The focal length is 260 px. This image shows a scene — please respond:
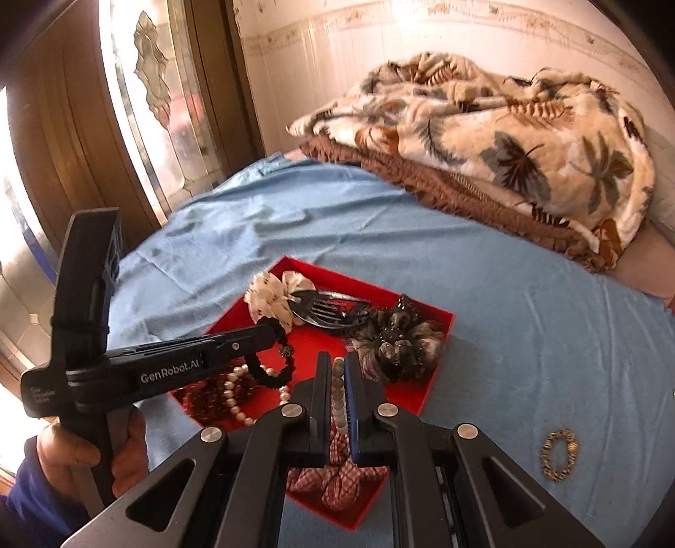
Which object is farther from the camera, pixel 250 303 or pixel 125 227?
pixel 125 227

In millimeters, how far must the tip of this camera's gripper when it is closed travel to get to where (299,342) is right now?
165

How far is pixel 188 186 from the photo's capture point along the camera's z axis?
2.885ft

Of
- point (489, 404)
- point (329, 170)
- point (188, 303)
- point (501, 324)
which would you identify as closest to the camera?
point (489, 404)

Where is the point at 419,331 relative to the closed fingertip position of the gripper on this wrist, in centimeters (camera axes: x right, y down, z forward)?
(8.4, 0.3, 11.2)

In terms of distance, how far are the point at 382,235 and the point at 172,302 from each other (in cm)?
36.0

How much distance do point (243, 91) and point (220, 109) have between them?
0.141 metres

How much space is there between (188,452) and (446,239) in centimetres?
44.0

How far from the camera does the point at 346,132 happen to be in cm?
52.4

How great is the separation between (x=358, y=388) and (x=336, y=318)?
0.598 ft

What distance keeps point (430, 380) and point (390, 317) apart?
0.237 ft

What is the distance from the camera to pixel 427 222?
44.2 centimetres

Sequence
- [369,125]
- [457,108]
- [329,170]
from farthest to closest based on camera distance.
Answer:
[329,170] → [369,125] → [457,108]

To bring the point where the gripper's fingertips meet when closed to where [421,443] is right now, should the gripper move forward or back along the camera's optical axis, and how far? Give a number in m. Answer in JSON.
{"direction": "back", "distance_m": 0.067}

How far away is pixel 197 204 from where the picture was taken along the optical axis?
1.921ft

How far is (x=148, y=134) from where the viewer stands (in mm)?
634

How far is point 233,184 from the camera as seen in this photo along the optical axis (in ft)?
2.100

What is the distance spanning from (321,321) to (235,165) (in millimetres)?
1042

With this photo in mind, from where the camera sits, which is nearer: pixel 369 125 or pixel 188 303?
pixel 188 303

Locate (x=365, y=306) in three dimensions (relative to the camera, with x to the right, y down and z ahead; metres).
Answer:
(0.034, 0.016, 0.268)

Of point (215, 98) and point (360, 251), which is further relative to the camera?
point (215, 98)

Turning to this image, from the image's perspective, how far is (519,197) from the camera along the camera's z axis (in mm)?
355

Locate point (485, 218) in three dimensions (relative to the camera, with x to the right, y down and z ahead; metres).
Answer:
(0.296, -0.141, 0.424)

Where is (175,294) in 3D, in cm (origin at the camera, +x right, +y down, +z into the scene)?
(-25.8, 0.5, 37.0)

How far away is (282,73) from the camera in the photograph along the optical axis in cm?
79.1

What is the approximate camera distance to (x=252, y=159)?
106.9 cm

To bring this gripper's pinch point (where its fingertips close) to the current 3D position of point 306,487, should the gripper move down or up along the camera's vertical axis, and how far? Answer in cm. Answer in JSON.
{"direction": "down", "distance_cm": 11.5}
